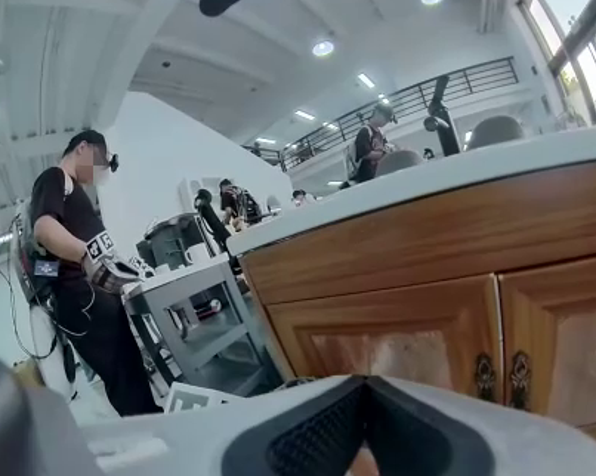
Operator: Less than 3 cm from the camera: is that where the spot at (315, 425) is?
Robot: No.
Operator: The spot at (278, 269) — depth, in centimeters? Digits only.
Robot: 26.9
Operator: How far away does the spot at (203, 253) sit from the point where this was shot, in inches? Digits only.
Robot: 43.1
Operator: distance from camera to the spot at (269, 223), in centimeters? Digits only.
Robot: 26.2
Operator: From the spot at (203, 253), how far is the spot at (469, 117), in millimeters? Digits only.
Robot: 6285
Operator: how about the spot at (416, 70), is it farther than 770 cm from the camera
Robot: No.
